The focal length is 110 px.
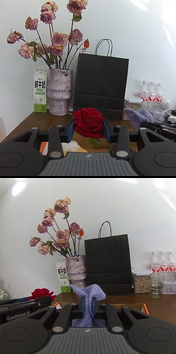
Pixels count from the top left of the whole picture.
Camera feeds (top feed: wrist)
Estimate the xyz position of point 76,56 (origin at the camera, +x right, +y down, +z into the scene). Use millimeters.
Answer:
(-62, -172, 611)

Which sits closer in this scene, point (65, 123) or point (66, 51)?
point (65, 123)

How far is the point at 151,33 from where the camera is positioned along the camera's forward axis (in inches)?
23.85

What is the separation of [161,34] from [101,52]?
0.476 metres

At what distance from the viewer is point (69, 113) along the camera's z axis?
603mm

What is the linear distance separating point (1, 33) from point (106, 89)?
0.830m

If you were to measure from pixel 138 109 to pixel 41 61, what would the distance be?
0.620 meters

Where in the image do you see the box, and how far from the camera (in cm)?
[44,148], 21.7 cm

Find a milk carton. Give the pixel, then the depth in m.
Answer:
[40,92], 0.557 m

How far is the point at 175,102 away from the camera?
2.225 ft

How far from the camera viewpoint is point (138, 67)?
25.15 inches

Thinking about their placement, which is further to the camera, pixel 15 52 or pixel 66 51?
pixel 15 52

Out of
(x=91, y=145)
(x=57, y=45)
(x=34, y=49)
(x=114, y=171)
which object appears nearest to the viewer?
(x=114, y=171)

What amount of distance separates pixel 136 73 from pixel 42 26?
2.120ft

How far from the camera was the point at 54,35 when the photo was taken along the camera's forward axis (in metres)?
0.408

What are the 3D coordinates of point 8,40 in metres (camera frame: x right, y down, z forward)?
(-0.372, -0.227, 0.401)

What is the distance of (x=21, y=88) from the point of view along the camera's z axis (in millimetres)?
646

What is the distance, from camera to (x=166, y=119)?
1.884ft

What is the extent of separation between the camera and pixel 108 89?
0.546 meters
